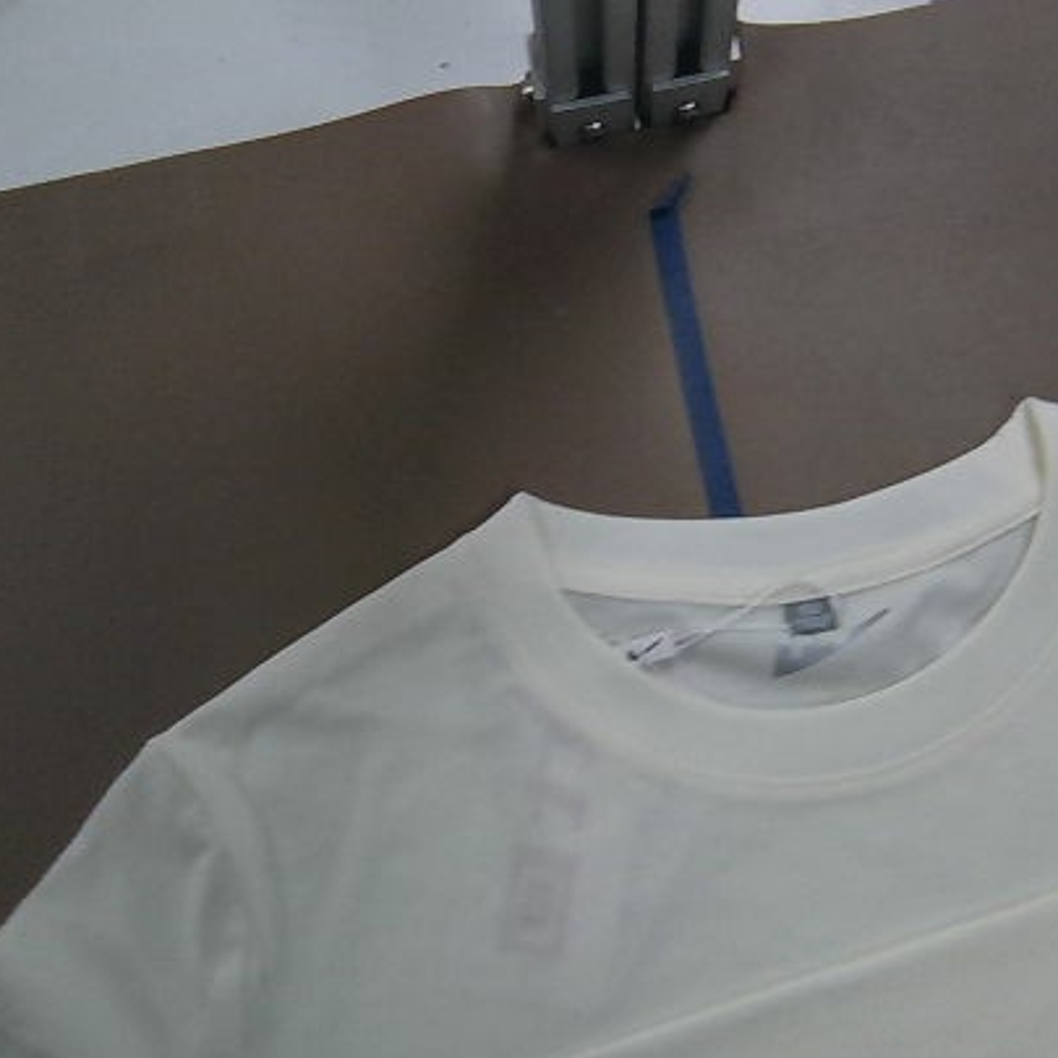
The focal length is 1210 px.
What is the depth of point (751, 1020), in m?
0.340
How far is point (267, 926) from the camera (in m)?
0.352
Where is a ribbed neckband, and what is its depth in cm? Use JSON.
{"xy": [1043, 468], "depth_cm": 38.2}
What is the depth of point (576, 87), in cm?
39.2
